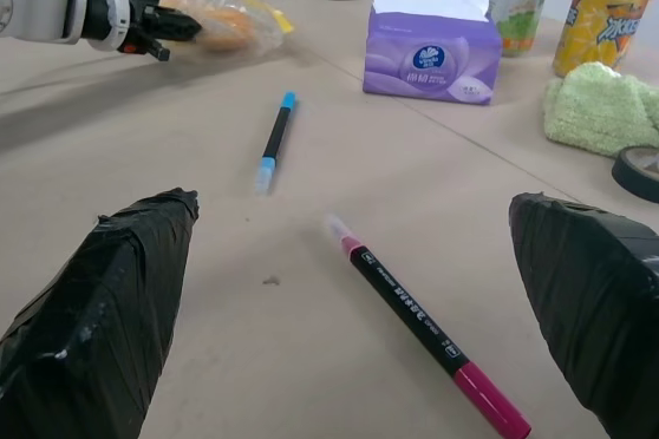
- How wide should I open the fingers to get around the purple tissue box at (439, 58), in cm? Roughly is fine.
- Side to side, the width of the purple tissue box at (439, 58) is about 7 cm.
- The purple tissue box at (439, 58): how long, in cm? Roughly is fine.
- The longest measurement of the purple tissue box at (439, 58) is around 11 cm.
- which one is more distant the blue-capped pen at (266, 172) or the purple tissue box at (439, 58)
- In terms of distance to the camera, between the blue-capped pen at (266, 172) and the purple tissue box at (439, 58) the larger belongs to the purple tissue box.
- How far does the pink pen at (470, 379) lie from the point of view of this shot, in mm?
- The pink pen at (470, 379) has a depth from the camera of 194 mm.
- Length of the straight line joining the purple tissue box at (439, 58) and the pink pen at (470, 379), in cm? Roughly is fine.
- The purple tissue box at (439, 58) and the pink pen at (470, 379) are 28 cm apart.
